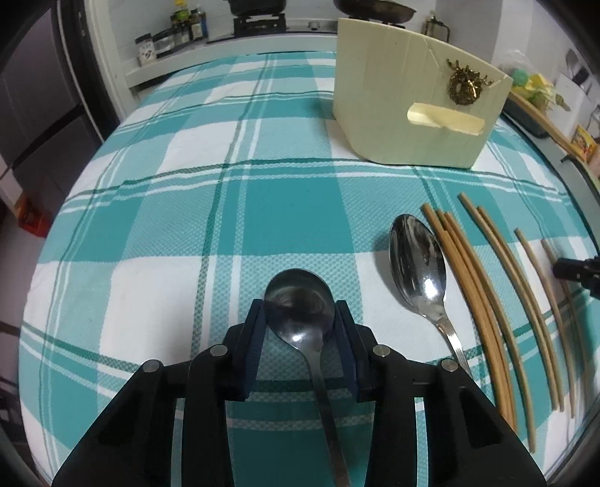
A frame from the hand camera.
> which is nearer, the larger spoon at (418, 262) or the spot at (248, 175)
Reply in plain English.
The larger spoon at (418, 262), I think.
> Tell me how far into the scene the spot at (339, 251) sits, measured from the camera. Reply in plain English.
The depth is 5.7in.
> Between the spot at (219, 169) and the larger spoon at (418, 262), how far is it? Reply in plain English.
About 6.8in.
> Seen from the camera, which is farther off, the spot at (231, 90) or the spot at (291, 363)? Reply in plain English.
The spot at (231, 90) is the more distant one.
